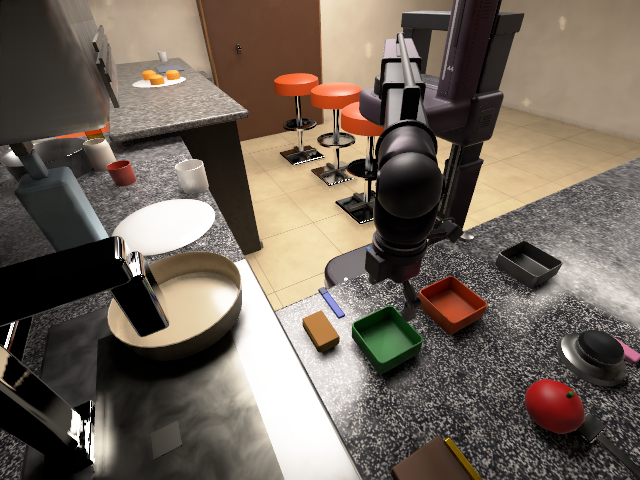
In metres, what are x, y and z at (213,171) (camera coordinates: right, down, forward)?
(-0.611, -0.393, 1.805)

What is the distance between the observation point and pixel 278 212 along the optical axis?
2.672 metres

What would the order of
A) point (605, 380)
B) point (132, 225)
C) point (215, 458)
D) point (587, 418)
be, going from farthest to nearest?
point (132, 225), point (605, 380), point (587, 418), point (215, 458)

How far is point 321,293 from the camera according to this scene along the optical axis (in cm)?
72.2

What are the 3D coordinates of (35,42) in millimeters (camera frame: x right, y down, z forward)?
(-413, -287, 457)

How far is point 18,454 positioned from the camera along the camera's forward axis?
49.0cm

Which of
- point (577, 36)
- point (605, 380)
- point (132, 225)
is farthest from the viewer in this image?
point (577, 36)

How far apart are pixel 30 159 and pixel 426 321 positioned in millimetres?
920

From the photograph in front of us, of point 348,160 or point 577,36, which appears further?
point 577,36

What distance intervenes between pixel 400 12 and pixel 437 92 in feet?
13.656

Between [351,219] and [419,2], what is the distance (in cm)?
367.5

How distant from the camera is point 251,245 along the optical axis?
2.214m

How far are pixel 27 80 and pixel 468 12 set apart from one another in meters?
0.997

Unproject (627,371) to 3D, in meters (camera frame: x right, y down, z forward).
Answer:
(0.546, 0.233, 0.559)

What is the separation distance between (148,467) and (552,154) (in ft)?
13.771

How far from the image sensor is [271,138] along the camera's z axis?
13.349ft

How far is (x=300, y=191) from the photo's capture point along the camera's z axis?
294.4 cm

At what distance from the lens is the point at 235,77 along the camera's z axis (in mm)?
3603

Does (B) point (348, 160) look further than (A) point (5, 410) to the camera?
Yes

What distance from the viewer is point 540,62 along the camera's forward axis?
13.758 ft

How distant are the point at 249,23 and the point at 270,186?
1.867 metres

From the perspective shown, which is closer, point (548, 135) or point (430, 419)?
point (430, 419)

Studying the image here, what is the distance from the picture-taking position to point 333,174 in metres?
3.107
